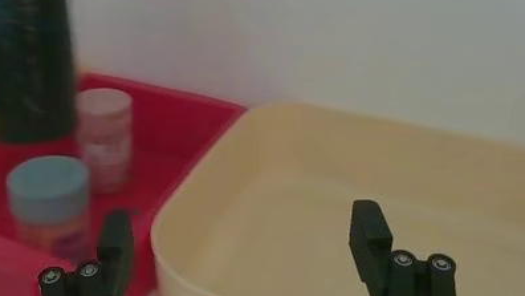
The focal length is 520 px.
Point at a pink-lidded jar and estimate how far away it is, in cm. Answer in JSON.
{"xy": [105, 109], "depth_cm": 42.2}
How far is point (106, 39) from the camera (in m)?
0.524
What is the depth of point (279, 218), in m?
0.437
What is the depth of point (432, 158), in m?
0.437
